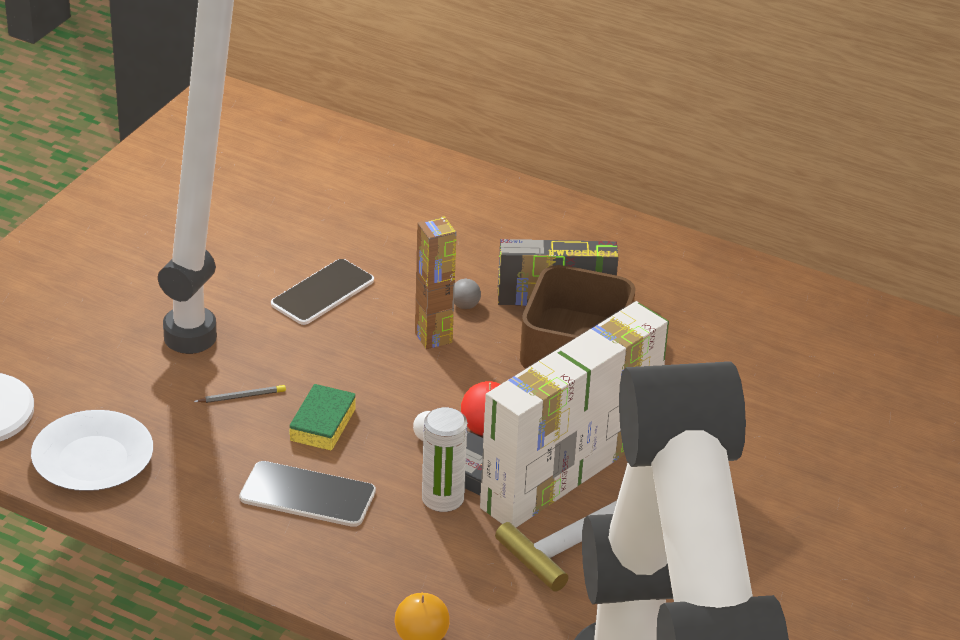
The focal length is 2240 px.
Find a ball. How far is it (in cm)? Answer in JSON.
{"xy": [466, 294], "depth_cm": 310.1}
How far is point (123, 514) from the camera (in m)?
2.78
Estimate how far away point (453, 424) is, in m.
2.73
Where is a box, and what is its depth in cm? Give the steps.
Location: (435, 282)
Opposite edges: (416, 282), (454, 283)
Span in the image = √((454 − 416)² + (283 − 282)²) = 38 px
True span ≈ 5.1 cm
Depth = focal length × true span / span in the image = 2240 × 5.1 / 38 = 300.6 cm
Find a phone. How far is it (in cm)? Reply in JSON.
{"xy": [322, 291], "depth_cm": 313.6}
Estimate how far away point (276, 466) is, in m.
2.85
